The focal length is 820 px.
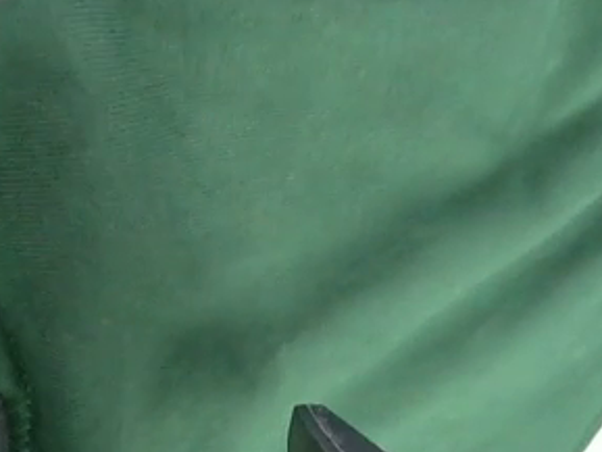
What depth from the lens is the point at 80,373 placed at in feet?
0.456

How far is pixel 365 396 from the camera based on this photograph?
18.8 cm

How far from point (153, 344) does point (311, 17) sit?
65 millimetres

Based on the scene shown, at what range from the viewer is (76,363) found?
5.44 inches

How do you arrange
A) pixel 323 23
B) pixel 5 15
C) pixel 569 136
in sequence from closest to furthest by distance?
pixel 5 15 → pixel 323 23 → pixel 569 136

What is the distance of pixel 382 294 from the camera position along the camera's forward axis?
17.7 cm

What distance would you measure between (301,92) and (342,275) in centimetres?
4.0

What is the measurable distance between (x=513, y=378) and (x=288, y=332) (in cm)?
8.1

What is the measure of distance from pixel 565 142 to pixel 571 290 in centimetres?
4.0

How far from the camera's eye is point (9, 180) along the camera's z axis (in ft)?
0.414

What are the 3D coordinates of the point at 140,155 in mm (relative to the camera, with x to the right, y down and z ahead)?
(-27, -12, 136)

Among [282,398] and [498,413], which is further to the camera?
[498,413]

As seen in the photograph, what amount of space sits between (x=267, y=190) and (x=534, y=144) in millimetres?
71

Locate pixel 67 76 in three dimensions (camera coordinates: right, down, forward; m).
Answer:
(-0.036, -0.023, 0.125)

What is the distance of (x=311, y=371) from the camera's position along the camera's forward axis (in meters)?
0.171

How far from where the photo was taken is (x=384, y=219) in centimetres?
17.5

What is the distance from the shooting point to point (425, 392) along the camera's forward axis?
197 mm

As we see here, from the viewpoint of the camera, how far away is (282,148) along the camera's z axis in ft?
0.506

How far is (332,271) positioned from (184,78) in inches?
2.11

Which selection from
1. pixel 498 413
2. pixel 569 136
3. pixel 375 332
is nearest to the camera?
pixel 375 332

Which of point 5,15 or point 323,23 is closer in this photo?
point 5,15

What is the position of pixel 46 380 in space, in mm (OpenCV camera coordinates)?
(-44, 27, 137)

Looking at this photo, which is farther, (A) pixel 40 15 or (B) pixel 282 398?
(B) pixel 282 398
